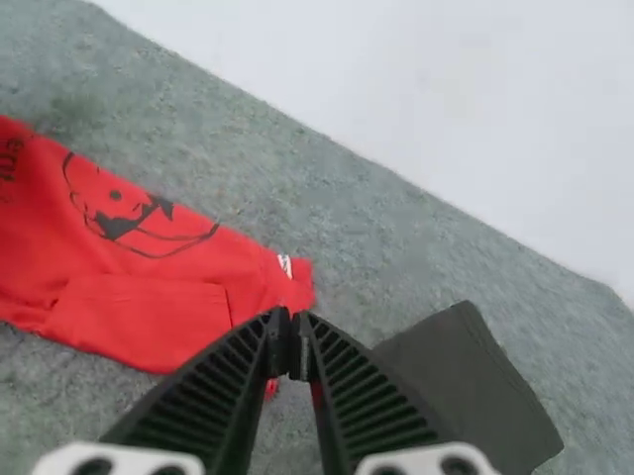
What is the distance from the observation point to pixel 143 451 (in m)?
0.073

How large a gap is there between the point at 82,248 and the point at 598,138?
547 mm

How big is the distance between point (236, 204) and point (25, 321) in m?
0.203

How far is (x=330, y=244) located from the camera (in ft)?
1.487

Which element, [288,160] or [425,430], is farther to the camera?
[288,160]

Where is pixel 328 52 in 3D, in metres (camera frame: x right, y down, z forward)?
(0.002, -0.217, 0.523)

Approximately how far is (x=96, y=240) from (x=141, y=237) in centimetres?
3.2

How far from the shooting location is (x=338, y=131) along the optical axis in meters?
0.583

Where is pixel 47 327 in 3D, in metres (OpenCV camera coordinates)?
(-0.173, 0.055, 0.277)

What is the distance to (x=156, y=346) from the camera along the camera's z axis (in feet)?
0.973

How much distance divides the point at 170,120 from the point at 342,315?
0.886 ft

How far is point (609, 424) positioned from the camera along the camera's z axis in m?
0.470

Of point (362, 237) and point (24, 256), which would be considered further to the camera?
point (362, 237)

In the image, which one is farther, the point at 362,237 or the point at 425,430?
the point at 362,237

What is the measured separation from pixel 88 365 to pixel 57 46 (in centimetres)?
35.9

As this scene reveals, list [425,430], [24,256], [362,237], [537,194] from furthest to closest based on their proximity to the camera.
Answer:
[537,194]
[362,237]
[24,256]
[425,430]

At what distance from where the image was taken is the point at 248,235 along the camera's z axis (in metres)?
0.412

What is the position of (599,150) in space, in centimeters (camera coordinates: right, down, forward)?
(32.5, -10.4, 53.3)

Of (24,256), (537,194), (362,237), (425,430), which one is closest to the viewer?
(425,430)

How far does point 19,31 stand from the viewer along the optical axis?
1.487ft

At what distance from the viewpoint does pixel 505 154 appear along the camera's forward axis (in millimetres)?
558

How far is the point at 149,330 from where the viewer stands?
30.1 cm

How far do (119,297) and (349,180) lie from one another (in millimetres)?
310
